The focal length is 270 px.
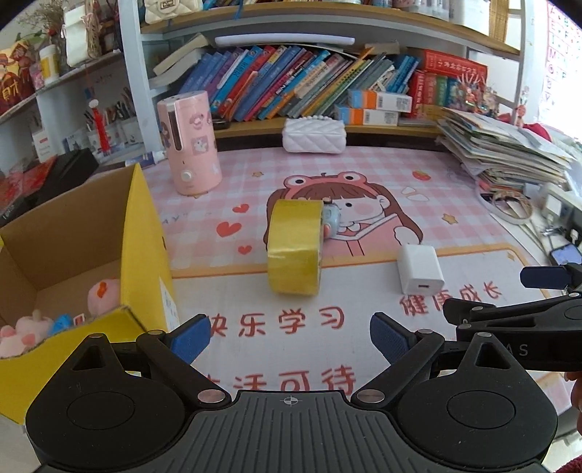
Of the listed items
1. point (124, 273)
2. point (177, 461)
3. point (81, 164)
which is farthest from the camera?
point (81, 164)

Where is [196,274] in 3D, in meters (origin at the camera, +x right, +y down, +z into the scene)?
(-0.109, 0.026, 0.295)

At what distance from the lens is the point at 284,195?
0.412 metres

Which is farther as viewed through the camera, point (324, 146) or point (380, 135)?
point (380, 135)

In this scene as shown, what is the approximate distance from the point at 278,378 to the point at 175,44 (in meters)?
0.857

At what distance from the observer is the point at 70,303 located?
0.849 ft

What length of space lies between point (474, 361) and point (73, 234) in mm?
391

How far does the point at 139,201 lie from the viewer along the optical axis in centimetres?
22.4

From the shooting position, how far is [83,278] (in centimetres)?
29.0

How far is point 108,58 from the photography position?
44.1 cm

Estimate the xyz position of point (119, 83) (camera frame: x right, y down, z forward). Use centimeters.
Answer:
(-58.5, -56.5, 64.7)

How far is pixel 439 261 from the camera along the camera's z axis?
297 millimetres

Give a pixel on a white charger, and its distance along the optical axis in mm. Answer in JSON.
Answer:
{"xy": [419, 269], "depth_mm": 253}

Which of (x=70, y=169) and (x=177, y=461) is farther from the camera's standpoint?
(x=70, y=169)

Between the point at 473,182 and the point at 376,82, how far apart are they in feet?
1.079

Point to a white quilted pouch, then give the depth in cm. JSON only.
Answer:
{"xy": [313, 134], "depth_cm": 48.7}

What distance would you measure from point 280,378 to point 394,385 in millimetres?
163

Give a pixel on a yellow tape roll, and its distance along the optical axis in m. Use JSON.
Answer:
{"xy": [295, 247], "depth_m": 0.221}

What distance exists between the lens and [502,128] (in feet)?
1.208

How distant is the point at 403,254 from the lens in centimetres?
27.4

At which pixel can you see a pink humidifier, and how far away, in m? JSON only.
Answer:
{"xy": [189, 142], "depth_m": 0.366}

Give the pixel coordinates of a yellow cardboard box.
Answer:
(145,233)
